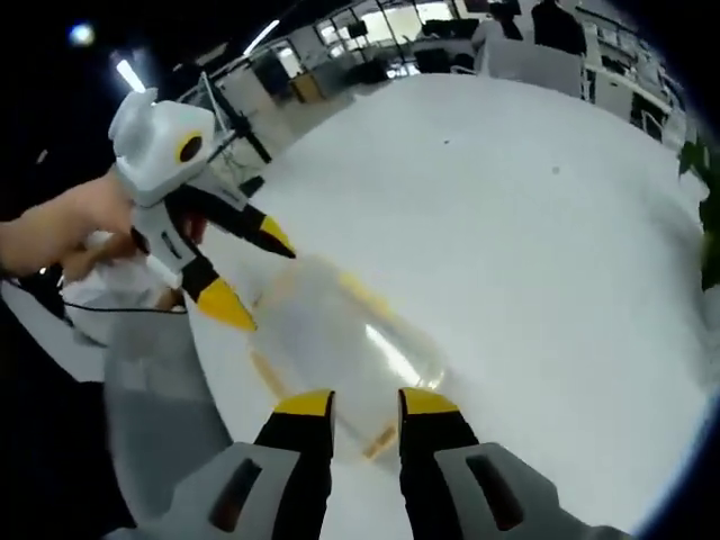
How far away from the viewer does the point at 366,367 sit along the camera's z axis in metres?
0.231

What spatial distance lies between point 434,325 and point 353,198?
248 mm

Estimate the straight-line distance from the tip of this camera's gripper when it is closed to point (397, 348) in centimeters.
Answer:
10.6

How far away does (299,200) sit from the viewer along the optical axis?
434mm

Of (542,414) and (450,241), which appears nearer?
(542,414)

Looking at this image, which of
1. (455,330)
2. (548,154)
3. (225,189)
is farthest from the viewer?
(548,154)

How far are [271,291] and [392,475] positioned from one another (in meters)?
0.285

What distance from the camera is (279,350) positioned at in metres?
0.276

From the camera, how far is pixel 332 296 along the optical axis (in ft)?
0.951

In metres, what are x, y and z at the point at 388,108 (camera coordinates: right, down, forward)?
(0.073, -0.494, 0.570)

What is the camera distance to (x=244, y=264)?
1.292 ft

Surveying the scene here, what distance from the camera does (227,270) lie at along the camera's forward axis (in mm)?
408

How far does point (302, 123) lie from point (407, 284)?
144.14 inches

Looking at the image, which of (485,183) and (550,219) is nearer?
(550,219)

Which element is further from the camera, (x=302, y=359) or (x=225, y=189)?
(x=302, y=359)

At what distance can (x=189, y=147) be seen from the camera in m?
0.118

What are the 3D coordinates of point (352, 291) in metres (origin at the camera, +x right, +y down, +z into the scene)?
(-0.013, 0.018, 0.283)

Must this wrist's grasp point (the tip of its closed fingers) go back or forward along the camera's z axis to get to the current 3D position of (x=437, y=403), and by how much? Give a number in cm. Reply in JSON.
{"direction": "back", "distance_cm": 3.9}

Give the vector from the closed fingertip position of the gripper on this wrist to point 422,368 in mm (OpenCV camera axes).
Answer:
(45, 32, 83)

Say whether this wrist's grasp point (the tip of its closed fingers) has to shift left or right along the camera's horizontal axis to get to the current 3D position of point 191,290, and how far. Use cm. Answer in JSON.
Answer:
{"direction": "left", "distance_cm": 13.3}

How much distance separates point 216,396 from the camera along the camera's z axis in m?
0.270

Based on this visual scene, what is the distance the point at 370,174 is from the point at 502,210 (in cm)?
23.5

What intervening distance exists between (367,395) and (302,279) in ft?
0.592

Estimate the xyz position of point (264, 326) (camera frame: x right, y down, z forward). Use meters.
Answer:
(-0.136, 0.069, 0.304)

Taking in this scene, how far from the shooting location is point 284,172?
54.4cm

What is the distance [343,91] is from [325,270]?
4565 mm

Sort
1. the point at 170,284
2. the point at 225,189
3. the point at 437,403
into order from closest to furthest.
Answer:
the point at 437,403 < the point at 170,284 < the point at 225,189
